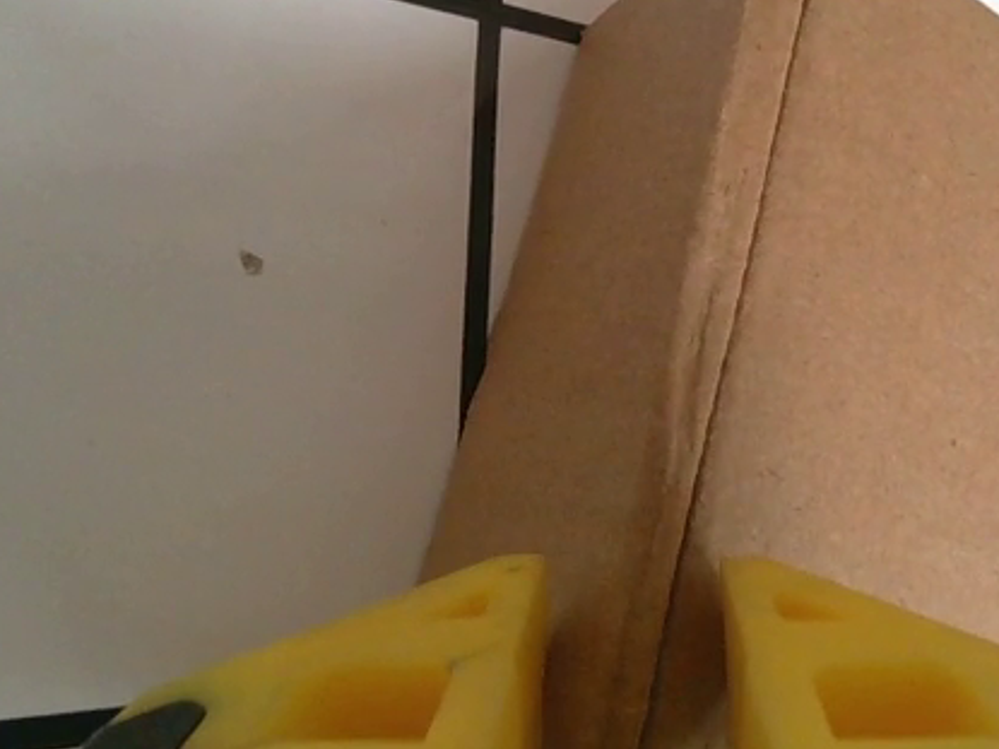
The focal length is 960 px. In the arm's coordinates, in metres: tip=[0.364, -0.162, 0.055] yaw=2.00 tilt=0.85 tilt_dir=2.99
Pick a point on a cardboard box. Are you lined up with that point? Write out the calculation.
Cardboard box: pixel (872, 311)
Going straight down, the gripper lands at: (628, 605)
Error right in the image: about 0.032 m
Error up in the image: about 0.032 m
Image right, in the arm's axes = (cos(yaw), sin(yaw)) = (cos(2.00), sin(2.00)) = (-0.416, 0.909)
Image up, in the arm's axes = (-sin(yaw), cos(yaw)) = (-0.909, -0.416)
Move = error right * image right + error up * image up = 0.032 * (-0.416, 0.909) + 0.032 * (-0.909, -0.416) = (-0.042, 0.016) m
New position = tip + move = (0.364, -0.162) + (-0.042, 0.016) = (0.322, -0.146) m
Distance to move = sqrt((-0.042)^2 + 0.016^2) = 0.045 m
Lined up (within 0.02 m)? 0.045 >= 0.02, so no
